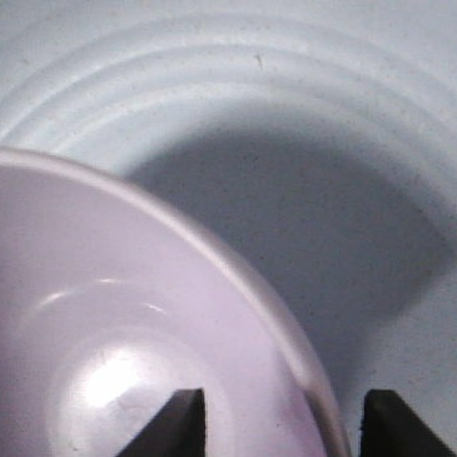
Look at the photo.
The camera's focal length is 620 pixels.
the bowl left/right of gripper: left
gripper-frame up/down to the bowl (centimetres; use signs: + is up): +1.6
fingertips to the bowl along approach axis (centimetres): 3.1
